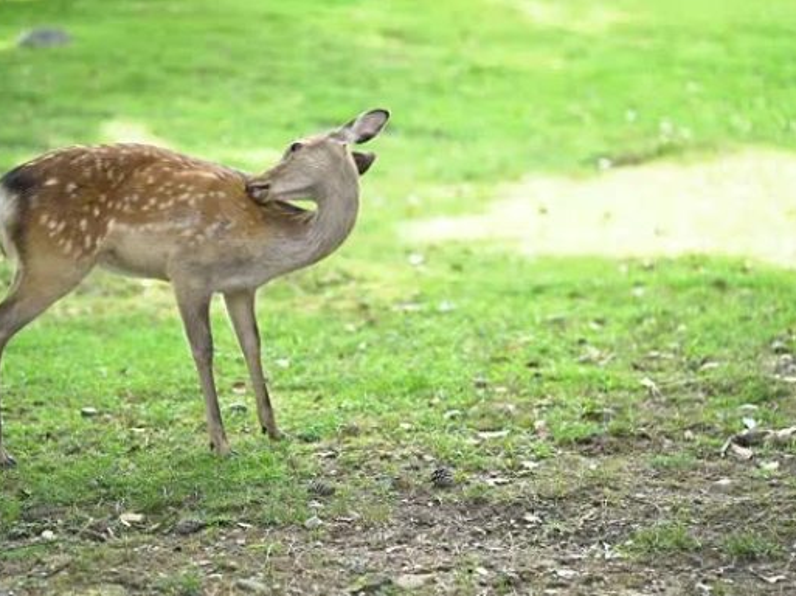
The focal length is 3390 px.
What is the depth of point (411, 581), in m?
12.500
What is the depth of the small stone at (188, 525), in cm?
1355.5
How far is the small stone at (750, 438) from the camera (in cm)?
1560.2
